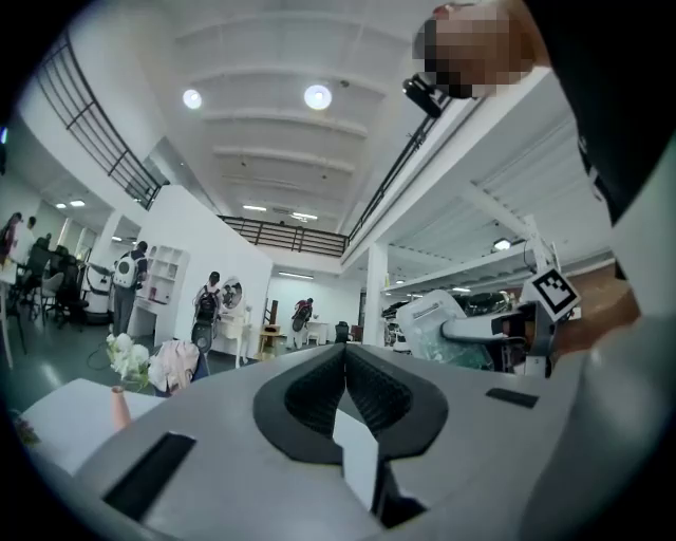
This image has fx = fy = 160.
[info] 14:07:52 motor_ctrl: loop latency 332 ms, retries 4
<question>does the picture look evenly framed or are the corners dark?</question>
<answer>the corners are dark, like a fisheye lens</answer>
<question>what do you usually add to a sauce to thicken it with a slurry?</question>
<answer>cornstarch mixed with cold water</answer>
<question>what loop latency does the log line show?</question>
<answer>the log line shows a loop latency of 332 ms.</answer>
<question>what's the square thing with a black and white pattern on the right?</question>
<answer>a printed marker tag</answer>
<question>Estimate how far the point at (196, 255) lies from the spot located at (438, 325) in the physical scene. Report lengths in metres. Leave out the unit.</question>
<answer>3.95</answer>
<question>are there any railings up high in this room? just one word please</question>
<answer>yes</answer>
